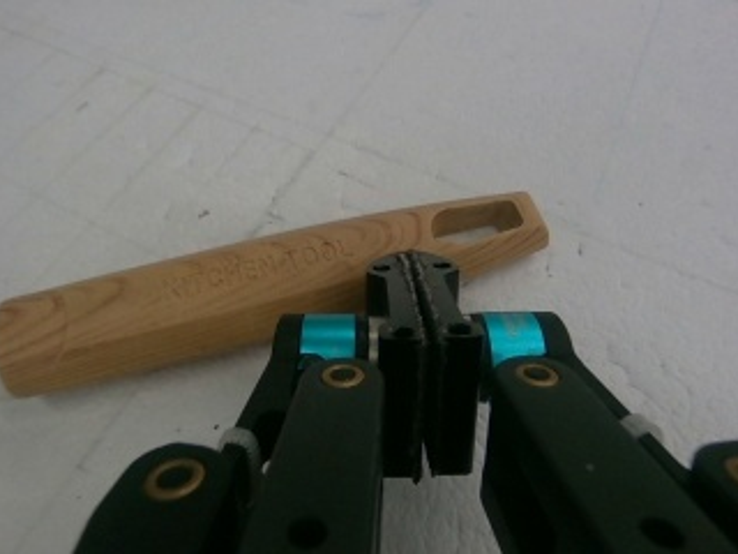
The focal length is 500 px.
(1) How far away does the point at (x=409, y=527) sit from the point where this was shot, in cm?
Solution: 9.5 centimeters.
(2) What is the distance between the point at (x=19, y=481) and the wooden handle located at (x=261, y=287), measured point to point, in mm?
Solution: 61 millimeters.
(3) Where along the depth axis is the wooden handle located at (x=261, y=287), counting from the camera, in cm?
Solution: 10.2 centimeters.
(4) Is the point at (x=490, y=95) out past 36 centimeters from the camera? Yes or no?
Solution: No.
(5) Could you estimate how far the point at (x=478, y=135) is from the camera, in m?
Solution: 0.142 meters.
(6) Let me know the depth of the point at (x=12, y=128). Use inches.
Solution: 5.6 inches.
